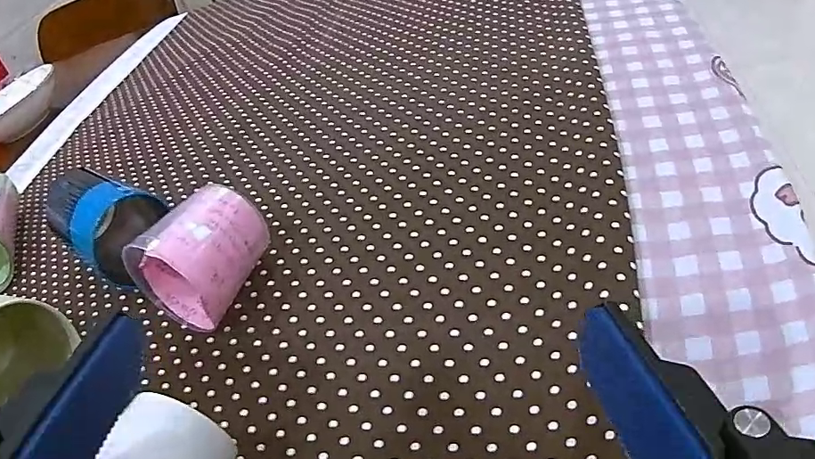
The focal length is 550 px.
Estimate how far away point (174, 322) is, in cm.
29.4
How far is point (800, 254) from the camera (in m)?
0.191
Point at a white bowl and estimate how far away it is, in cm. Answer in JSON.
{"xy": [18, 106], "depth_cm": 66.2}
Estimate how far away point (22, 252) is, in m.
0.415
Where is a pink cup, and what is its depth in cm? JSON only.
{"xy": [191, 264], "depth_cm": 27.1}
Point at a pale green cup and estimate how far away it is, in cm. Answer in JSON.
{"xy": [3, 340], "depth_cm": 27.9}
